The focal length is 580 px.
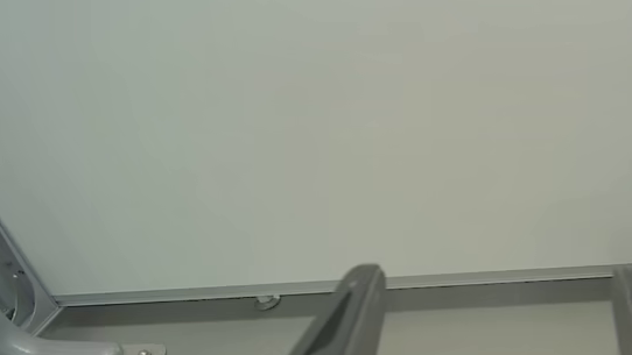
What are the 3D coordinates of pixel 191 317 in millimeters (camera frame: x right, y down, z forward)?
(-182, 216, 937)

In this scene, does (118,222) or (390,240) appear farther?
(118,222)

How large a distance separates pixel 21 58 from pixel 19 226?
0.248 m

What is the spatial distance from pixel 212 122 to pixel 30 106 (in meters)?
0.212

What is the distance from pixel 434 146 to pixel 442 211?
0.089 m

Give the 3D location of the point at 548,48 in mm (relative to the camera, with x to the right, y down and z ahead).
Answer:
(235, -135, 562)

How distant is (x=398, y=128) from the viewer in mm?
654

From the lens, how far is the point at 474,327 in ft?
2.432

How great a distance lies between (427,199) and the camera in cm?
68.8

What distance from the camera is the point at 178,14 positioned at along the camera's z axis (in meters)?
0.659

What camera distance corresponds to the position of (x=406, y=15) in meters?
0.591

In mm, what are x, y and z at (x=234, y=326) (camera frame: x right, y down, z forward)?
(-115, 221, 888)

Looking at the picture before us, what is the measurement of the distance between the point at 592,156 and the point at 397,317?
0.358 meters

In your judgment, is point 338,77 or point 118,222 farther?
point 118,222

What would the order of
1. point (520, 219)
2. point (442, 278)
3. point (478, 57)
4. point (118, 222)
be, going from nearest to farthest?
point (478, 57) → point (520, 219) → point (442, 278) → point (118, 222)

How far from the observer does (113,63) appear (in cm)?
71.1

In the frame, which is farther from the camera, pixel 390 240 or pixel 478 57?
pixel 390 240

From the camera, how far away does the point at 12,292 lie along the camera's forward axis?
897 mm

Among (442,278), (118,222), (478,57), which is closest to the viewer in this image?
(478,57)

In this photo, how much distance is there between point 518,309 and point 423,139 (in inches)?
11.37

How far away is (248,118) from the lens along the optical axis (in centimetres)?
69.9

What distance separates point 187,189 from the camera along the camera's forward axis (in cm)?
77.2

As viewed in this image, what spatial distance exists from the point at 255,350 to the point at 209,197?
0.747 feet
